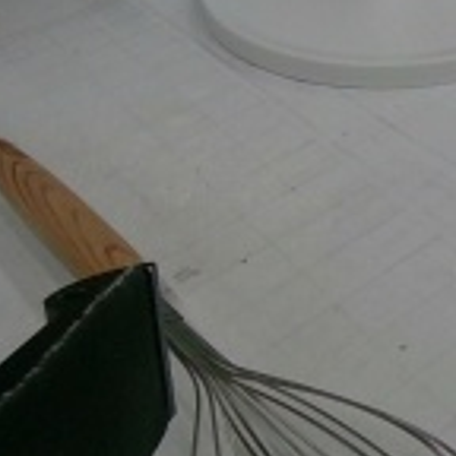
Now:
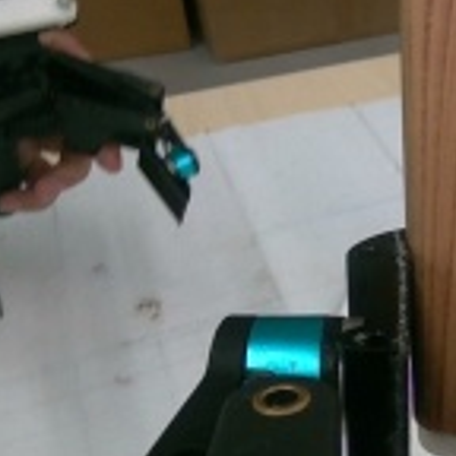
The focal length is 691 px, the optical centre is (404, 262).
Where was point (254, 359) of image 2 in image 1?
moved
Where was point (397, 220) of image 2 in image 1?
out of view
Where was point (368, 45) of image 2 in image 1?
out of view
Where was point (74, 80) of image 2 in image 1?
out of view
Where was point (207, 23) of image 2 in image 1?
out of view
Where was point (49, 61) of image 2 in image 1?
out of view
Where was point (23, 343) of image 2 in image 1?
out of view
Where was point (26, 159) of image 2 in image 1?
out of view
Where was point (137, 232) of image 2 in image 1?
out of view
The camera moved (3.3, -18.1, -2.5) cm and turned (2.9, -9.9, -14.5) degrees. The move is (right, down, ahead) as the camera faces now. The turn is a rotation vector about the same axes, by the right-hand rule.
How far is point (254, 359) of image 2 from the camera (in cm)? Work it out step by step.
Same point in image 1: it moved, so can't triangulate
Depth by eye: about 8.0 cm
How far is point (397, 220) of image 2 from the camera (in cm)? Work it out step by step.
Same point in image 1: out of view, so can't triangulate
Depth by eye: about 49.7 cm
